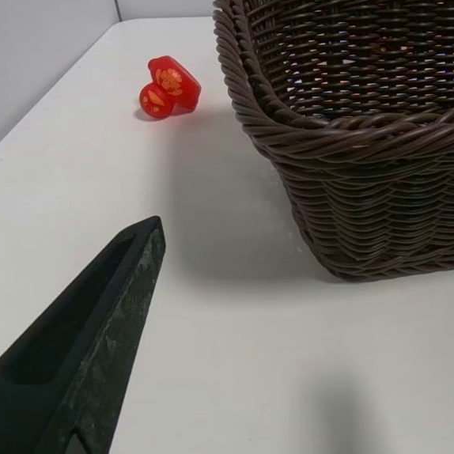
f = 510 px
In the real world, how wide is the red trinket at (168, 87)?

About 4.7 cm

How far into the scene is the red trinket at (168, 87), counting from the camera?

About 46.0 cm

